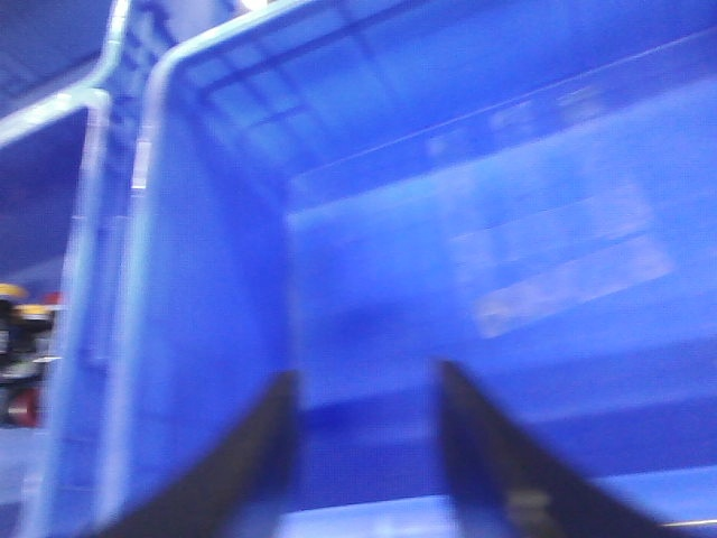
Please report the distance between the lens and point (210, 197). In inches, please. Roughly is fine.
16 in
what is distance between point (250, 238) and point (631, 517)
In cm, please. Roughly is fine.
39 cm
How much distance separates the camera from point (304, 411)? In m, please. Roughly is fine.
0.42 m
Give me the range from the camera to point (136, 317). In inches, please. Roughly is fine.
12 in
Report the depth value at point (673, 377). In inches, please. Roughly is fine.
13 in
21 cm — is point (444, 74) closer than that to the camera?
No
